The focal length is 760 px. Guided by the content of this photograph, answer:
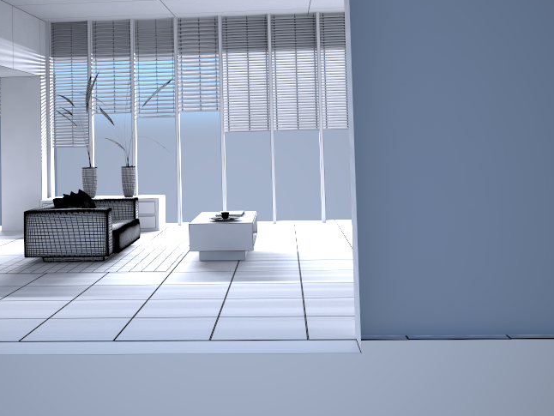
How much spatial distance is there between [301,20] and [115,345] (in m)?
7.25

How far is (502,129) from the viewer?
4749 mm

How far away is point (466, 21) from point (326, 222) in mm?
6581

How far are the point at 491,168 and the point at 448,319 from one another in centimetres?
96

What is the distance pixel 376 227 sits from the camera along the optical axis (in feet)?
15.8

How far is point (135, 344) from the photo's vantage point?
187 inches

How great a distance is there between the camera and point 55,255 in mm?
7769

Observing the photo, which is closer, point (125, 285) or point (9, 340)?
point (9, 340)

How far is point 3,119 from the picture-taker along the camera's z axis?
10678 millimetres

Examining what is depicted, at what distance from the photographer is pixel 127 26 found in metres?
11.1

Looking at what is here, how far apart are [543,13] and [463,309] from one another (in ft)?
6.21

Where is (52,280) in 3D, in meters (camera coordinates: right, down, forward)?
(-2.02, 0.66, 6.86)

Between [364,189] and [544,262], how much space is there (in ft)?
3.84

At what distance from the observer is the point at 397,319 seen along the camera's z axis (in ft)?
16.0

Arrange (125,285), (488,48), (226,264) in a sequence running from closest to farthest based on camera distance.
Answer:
(488,48)
(125,285)
(226,264)

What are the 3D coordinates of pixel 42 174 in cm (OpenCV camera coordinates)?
(-338, -47, 1077)

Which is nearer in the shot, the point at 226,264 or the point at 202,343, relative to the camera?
the point at 202,343

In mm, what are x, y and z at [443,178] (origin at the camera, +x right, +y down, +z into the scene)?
(1031, -185, 4782)

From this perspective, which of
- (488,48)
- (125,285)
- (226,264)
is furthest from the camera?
(226,264)

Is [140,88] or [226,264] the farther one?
[140,88]

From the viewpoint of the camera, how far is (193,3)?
9.78m

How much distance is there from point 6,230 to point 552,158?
27.1 ft

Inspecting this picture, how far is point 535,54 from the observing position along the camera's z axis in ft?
15.4
